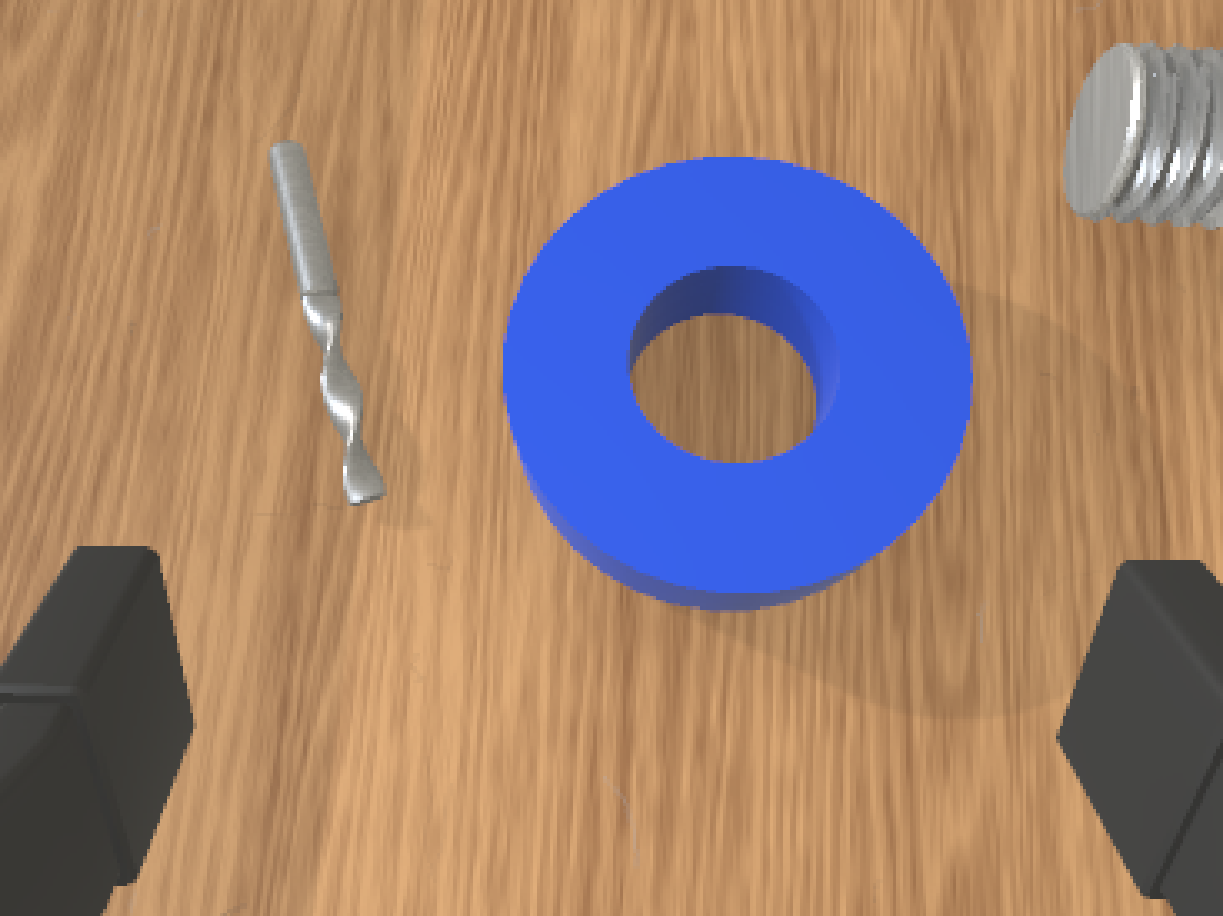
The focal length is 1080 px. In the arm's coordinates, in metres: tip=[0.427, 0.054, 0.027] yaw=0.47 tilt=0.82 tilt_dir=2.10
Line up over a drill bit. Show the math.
Drill bit: at (324, 314)
Spot straight below the gripper: (622, 685)
Gap right in the image ≈ -0.051 m
Gap up in the image ≈ 0.062 m
Image right, in the arm's axes = (cos(yaw), sin(yaw)) = (cos(0.47), sin(0.47)) = (0.892, 0.453)
Image up, in the arm's axes = (-sin(yaw), cos(yaw)) = (-0.453, 0.892)
Move = gap right × image right + gap up × image up = -0.051 × (0.892, 0.453) + 0.062 × (-0.453, 0.892) = (-0.074, 0.032) m
Goal = tip + move = (0.427, 0.054) + (-0.074, 0.032) = (0.353, 0.086) m
Length of the move = √((-0.074)² + 0.032²) = 0.081 m
Lined up to begin with (within 0.02 m)? 0.081 ≥ 0.02, so no
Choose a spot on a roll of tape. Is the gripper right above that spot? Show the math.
Roll of tape: at (781, 281)
Spot straight below the gripper: (622, 685)
Gap right in the image ≈ 0.024 m
Gap up in the image ≈ 0.061 m
Image right, in the arm's axes = (cos(yaw), sin(yaw)) = (cos(0.47), sin(0.47)) = (0.892, 0.453)
Image up, in the arm's axes = (-sin(yaw), cos(yaw)) = (-0.453, 0.892)
Move = gap right × image right + gap up × image up = 0.024 × (0.892, 0.453) + 0.061 × (-0.453, 0.892) = (-0.006, 0.065) m
Goal = tip + move = (0.427, 0.054) + (-0.006, 0.065) = (0.421, 0.119) m
Length of the move = √((-0.006)² + 0.065²) = 0.065 m
Lined up (within 0.02 m)? 0.065 ≥ 0.02, so no
